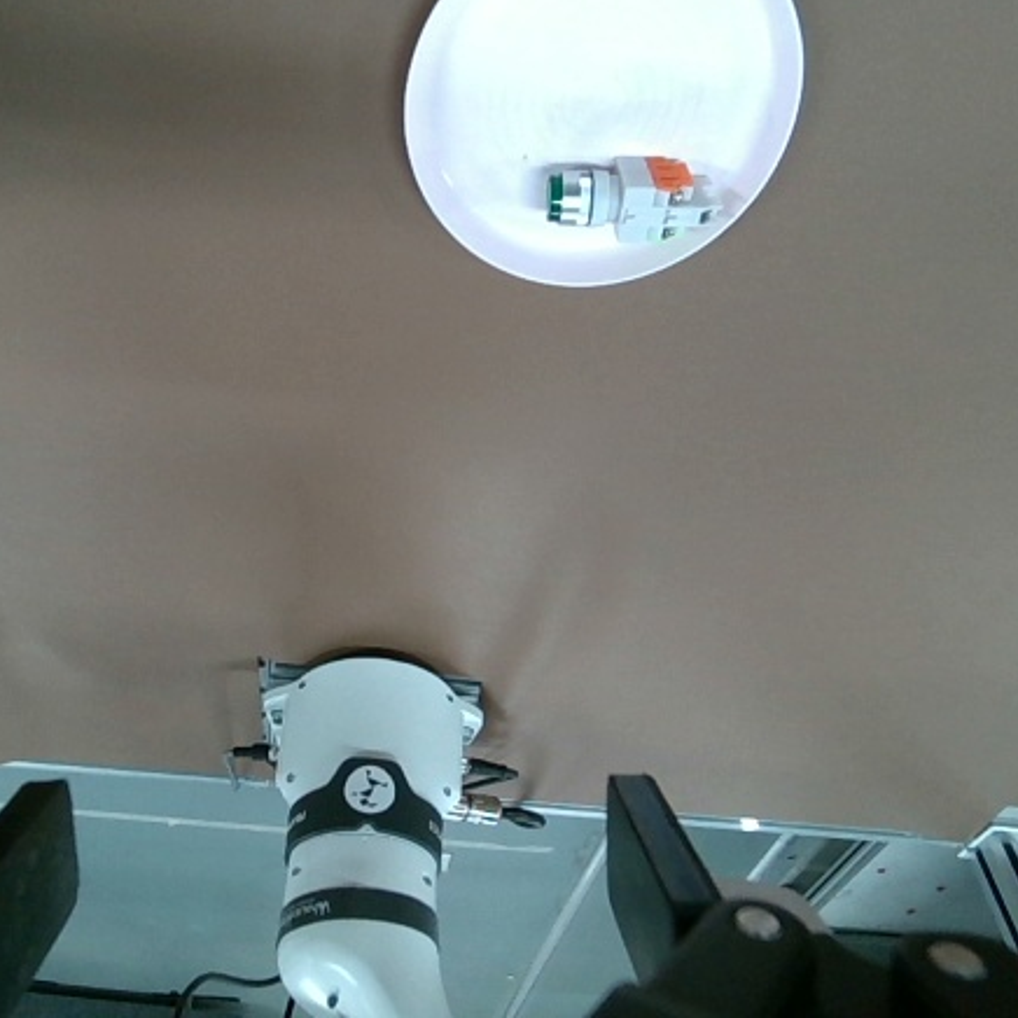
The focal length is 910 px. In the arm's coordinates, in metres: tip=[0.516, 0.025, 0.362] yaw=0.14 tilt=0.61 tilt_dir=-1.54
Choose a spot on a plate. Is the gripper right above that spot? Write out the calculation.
Plate: at (619, 26)
Spot straight below the gripper: (420, 96)
Error right in the image ≈ 0.091 m
Error up in the image ≈ 0.031 m
Image right, in the arm's axes = (cos(yaw), sin(yaw)) = (cos(0.14), sin(0.14)) = (0.990, 0.140)
Image up, in the arm's axes = (-sin(yaw), cos(yaw)) = (-0.140, 0.990)
Move = error right · image right + error up · image up = 0.091 · (0.990, 0.140) + 0.031 · (-0.140, 0.990) = (0.086, 0.043) m
New position = tip + move = (0.516, 0.025) + (0.086, 0.043) = (0.602, 0.068) m
Length of the move = √(0.086² + 0.043²) = 0.096 m
Lined up (within 0.02 m)? 0.096 ≥ 0.02, so no
